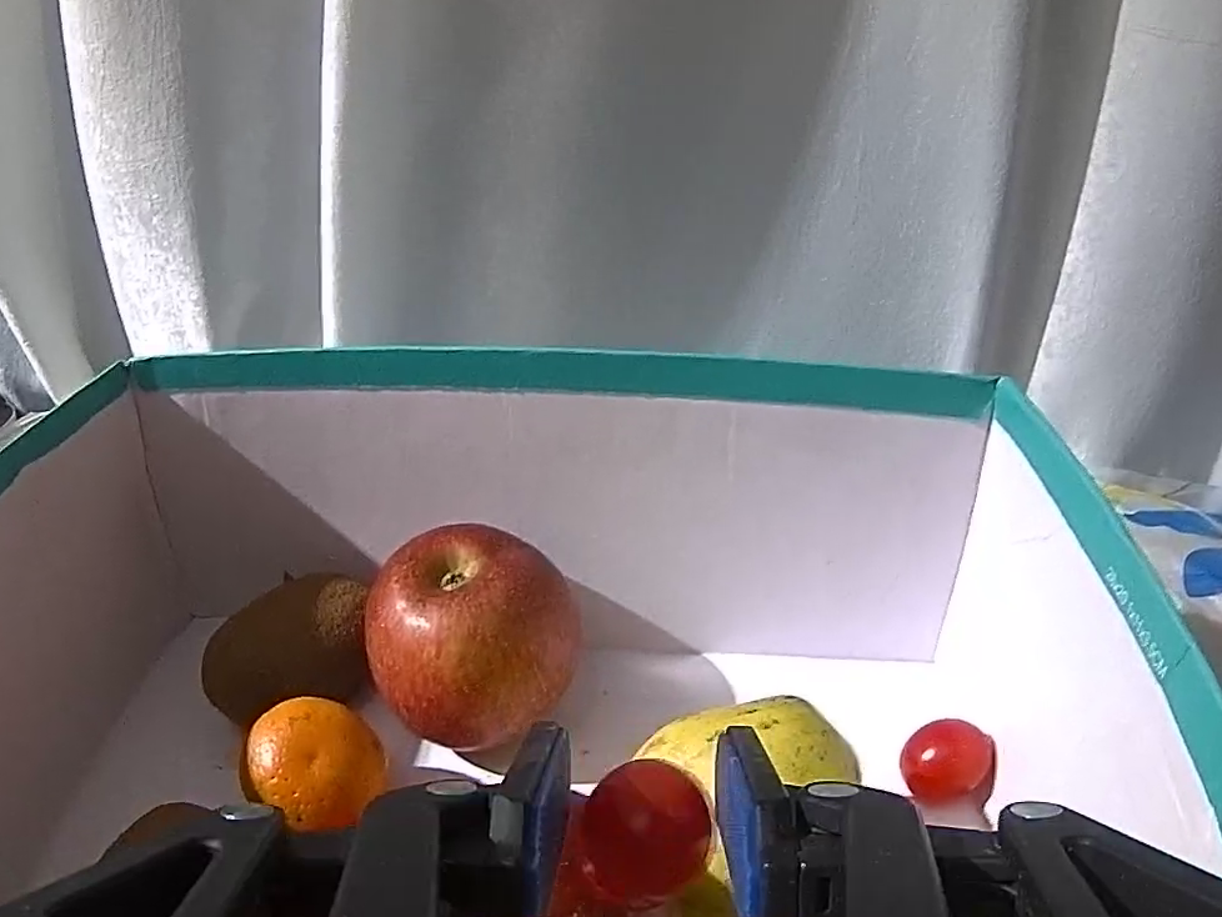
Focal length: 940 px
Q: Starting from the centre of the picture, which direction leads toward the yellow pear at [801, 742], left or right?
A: right
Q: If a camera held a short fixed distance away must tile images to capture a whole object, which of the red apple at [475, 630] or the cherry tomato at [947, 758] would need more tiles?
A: the red apple
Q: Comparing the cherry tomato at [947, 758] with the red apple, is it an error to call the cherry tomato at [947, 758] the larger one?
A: yes
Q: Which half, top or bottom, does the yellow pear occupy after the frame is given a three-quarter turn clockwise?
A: top
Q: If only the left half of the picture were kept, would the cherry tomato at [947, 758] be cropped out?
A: yes
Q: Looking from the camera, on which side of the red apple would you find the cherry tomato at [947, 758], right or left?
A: right
